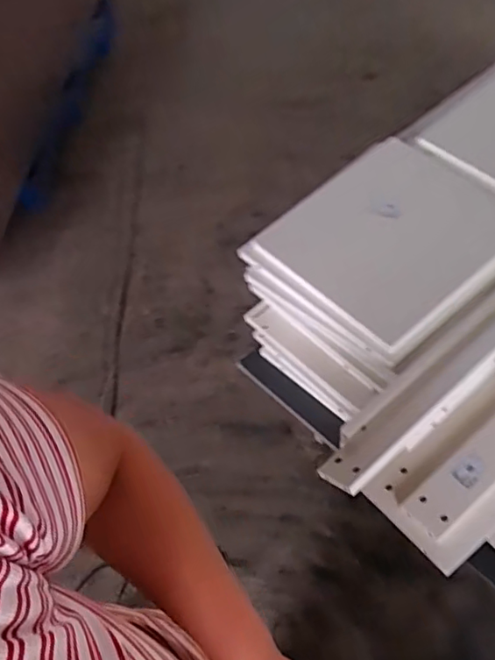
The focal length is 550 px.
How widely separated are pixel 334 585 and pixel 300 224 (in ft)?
3.004

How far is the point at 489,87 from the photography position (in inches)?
51.79

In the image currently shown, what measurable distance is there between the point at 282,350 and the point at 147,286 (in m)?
1.046

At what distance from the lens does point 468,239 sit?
3.672ft

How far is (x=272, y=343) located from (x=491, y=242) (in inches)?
19.60

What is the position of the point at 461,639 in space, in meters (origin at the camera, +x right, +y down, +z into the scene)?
(0.555, 0.793, 1.216)

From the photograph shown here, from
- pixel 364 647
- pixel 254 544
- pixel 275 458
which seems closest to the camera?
pixel 364 647

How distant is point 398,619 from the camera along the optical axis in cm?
127.8

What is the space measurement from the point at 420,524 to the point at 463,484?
0.099 m

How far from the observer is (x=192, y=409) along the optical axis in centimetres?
184.1

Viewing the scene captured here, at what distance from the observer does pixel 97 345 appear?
6.937 ft

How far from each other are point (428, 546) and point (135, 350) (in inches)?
56.76

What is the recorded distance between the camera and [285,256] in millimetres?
1214

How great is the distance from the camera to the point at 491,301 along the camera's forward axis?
3.413 ft

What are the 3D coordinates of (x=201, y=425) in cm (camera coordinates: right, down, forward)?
(-14.3, 32.4, 179.6)

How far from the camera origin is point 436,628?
1243mm

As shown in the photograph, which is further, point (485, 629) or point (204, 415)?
point (204, 415)

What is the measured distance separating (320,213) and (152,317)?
3.407 feet

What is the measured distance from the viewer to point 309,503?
1.511 metres

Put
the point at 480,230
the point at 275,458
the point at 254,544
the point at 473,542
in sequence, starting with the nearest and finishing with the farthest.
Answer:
the point at 473,542, the point at 480,230, the point at 254,544, the point at 275,458

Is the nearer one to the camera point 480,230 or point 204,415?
point 480,230

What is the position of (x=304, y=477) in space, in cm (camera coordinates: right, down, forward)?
(17.6, 45.3, 161.1)

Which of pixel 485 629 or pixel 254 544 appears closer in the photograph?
pixel 485 629
